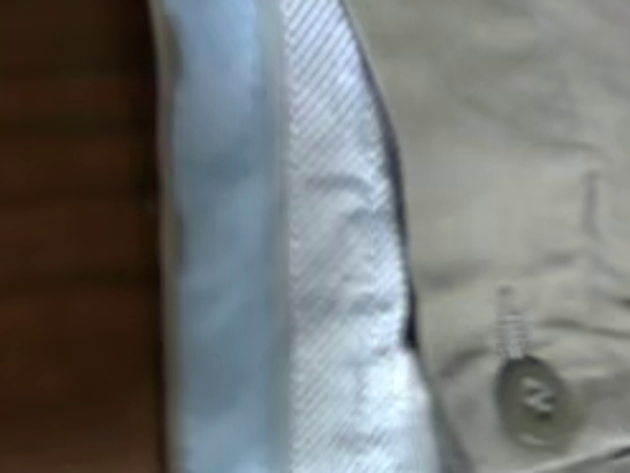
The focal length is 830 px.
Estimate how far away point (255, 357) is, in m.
0.14
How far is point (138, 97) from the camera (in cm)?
14.0
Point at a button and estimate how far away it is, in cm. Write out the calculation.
Location: (534, 400)
Opposite edges: (536, 359), (536, 446)
Apparent span = 446 − 359 = 87 px
Actual span ≈ 1.6 cm
Depth = focal length × actual span ÷ apparent span = 830 × 1.6 ÷ 87 = 15.3 cm
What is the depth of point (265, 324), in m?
0.14
